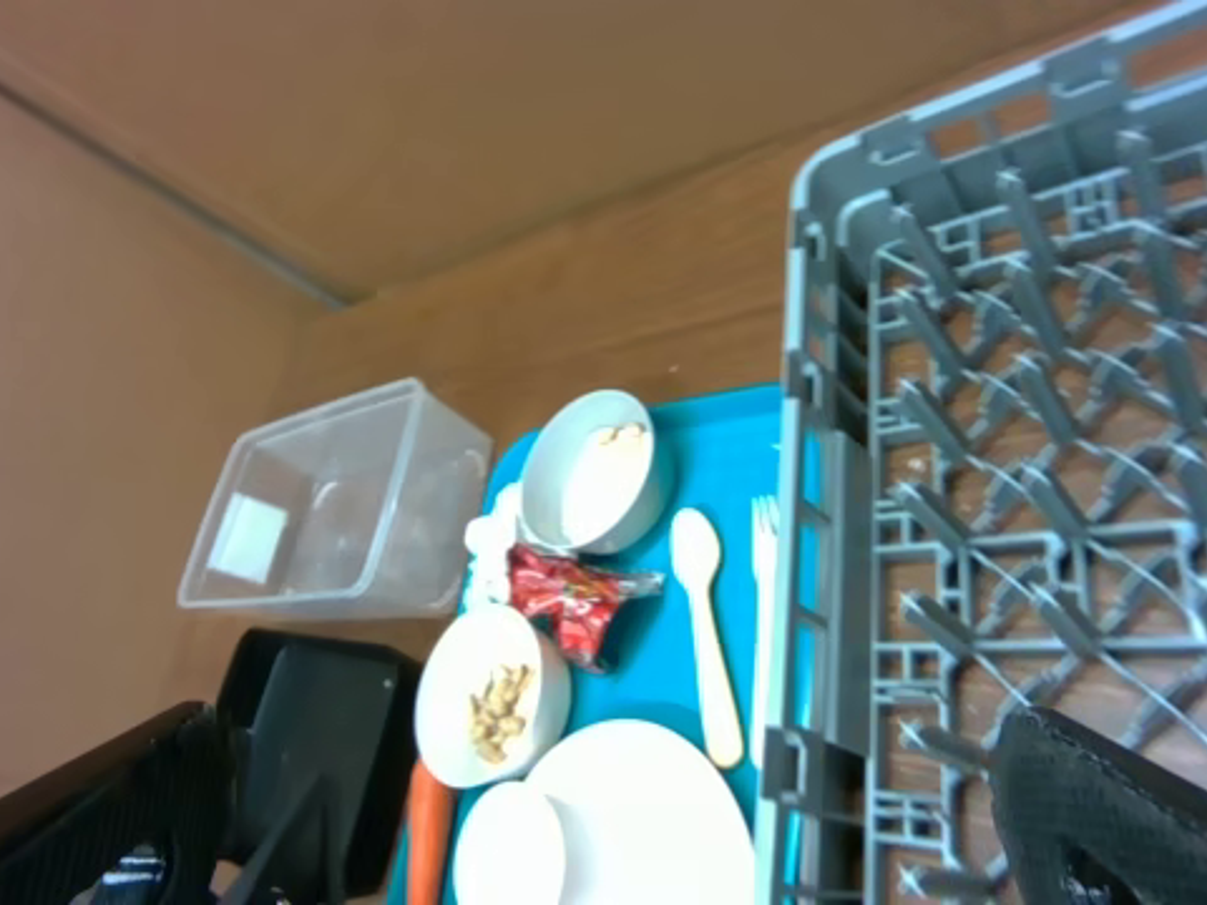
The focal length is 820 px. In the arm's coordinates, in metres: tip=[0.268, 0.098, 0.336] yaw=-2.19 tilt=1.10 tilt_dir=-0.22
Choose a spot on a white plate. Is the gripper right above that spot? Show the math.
White plate: pixel (650, 815)
Going straight down, the gripper lands at: (1110, 878)
Error right in the image ≈ -0.227 m
Error up in the image ≈ 0.038 m
Image right, in the arm's axes = (cos(yaw), sin(yaw)) = (cos(-2.19), sin(-2.19)) = (-0.580, -0.814)
Image up, in the arm's axes = (-sin(yaw), cos(yaw)) = (0.814, -0.580)
Move = error right × image right + error up × image up = -0.227 × (-0.580, -0.814) + 0.038 × (0.814, -0.580) = (0.163, 0.163) m
Goal = tip + move = (0.268, 0.098) + (0.163, 0.163) = (0.431, 0.261) m
Distance to move = √(0.163² + 0.163²) = 0.231 m
Lined up (within 0.02 m)? 0.231 ≥ 0.02, so no
